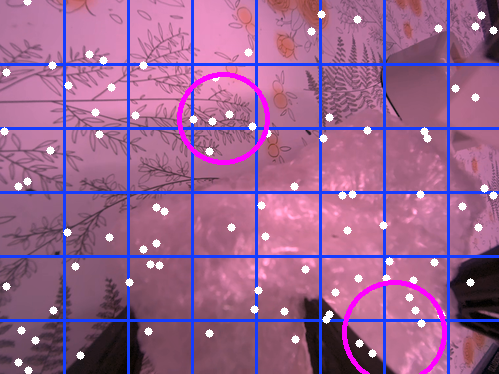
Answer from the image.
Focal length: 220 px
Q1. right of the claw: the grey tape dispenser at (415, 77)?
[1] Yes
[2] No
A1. 1

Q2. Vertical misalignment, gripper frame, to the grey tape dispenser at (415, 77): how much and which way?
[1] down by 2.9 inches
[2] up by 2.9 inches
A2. 2

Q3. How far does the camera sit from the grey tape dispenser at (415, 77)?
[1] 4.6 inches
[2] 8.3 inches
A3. 2

